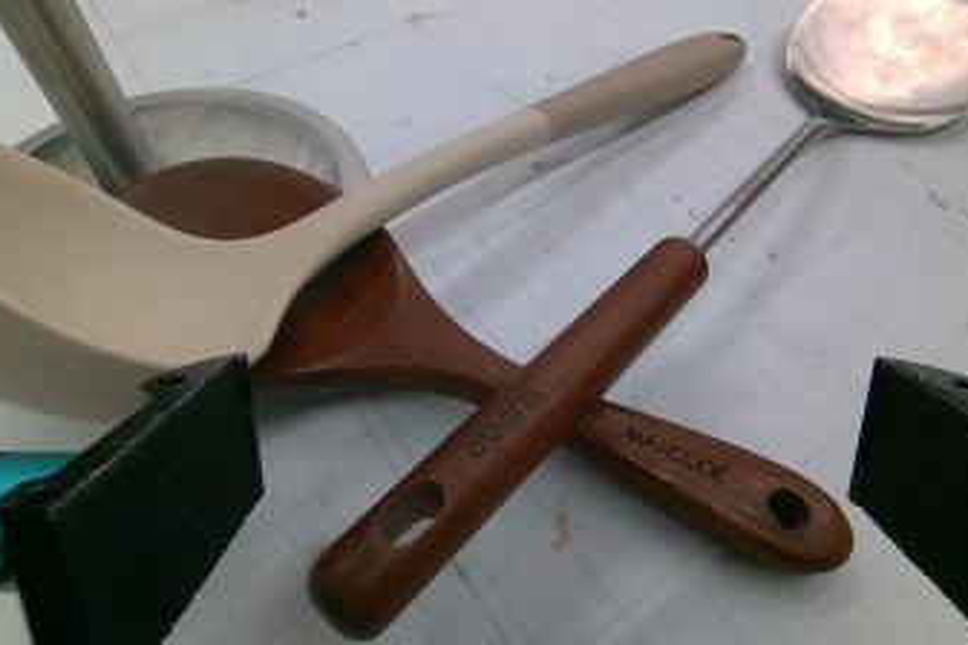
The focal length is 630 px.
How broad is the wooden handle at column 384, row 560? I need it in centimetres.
1.6 cm
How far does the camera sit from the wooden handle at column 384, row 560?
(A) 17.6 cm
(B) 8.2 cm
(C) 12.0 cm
C
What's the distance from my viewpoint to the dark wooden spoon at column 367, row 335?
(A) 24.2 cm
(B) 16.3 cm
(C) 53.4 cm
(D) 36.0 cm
B
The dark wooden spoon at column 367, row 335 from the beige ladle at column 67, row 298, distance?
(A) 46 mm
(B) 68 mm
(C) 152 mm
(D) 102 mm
B
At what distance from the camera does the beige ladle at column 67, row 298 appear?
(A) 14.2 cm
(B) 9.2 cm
A
